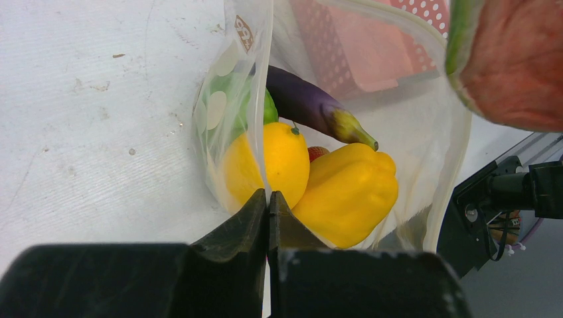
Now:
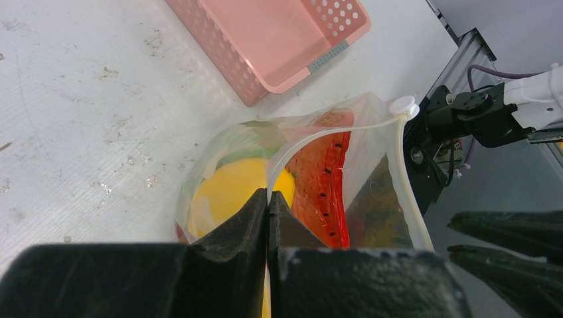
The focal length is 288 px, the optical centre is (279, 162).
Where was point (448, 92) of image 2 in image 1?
[519, 164]
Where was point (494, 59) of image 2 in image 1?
out of view
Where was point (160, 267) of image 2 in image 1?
on the gripper
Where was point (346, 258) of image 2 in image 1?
on the gripper
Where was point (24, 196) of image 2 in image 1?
[115, 101]
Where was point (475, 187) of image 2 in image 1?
[526, 273]
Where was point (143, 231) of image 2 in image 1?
[195, 173]
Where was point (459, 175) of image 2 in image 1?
[511, 252]
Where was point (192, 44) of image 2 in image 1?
[295, 32]
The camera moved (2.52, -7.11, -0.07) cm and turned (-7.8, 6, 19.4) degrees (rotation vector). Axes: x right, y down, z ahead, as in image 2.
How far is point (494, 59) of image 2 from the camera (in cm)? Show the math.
Same point in image 1: out of view, so can't triangulate
Depth: about 66.8 cm
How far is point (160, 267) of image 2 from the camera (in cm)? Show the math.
Same point in image 1: it moves with the camera, so can't triangulate
Depth: about 3.1 cm
